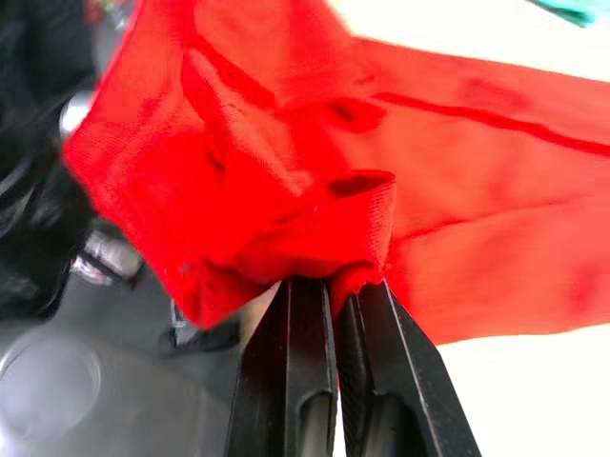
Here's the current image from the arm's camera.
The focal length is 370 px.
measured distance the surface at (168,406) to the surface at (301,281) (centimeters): 25.6
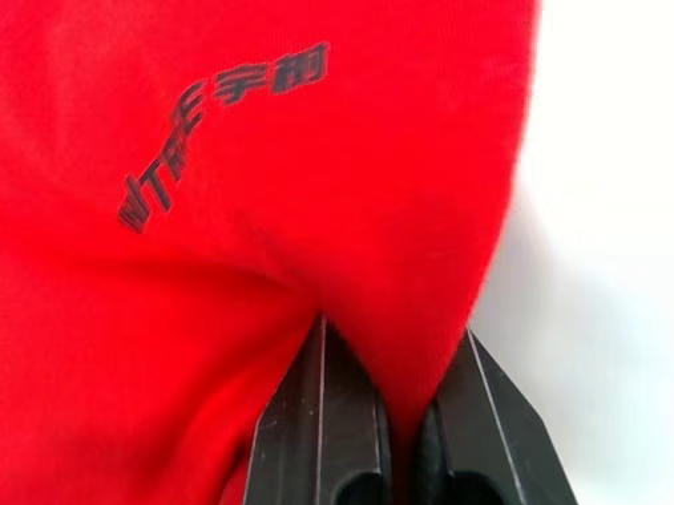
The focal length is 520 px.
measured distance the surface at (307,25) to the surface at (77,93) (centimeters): 5.5
